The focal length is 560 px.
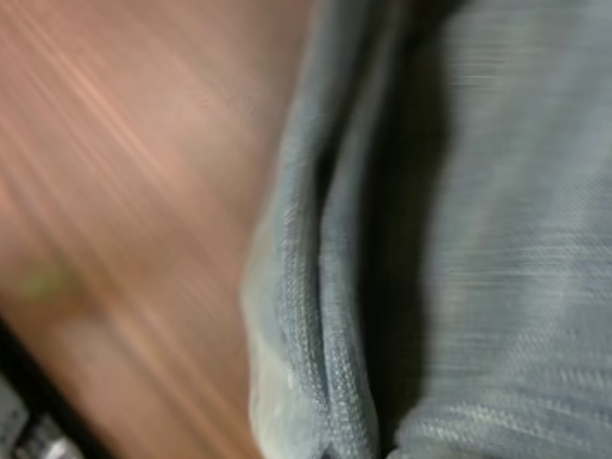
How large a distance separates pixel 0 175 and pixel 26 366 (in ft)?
0.460

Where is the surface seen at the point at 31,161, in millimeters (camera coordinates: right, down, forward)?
(-167, -41, 376)

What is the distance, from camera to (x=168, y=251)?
32.6 cm

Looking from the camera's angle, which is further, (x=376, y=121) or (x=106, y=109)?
(x=106, y=109)

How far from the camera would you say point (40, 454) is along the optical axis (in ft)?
1.361

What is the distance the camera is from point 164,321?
1.126 feet

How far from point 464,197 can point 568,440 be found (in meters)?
0.090

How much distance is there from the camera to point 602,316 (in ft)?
0.558

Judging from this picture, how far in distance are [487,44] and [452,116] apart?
0.093ft

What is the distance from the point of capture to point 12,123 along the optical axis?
376 millimetres

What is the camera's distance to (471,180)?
0.658ft

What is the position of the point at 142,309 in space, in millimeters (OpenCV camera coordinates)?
(-96, 49, 352)

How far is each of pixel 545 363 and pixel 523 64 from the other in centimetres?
10.5

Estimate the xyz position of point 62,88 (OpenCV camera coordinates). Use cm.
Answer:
(-13.5, -7.9, 34.3)

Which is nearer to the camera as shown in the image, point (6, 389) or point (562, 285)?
point (562, 285)

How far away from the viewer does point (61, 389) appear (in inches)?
16.76

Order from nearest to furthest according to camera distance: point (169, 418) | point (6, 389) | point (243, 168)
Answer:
point (243, 168) < point (169, 418) < point (6, 389)

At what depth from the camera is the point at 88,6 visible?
315 mm

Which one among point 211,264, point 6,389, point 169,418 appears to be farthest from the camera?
point 6,389

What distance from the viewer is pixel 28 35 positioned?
348 millimetres

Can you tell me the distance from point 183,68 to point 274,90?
0.055 m

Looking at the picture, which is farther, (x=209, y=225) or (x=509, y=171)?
(x=209, y=225)

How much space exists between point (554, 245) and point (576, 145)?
35mm
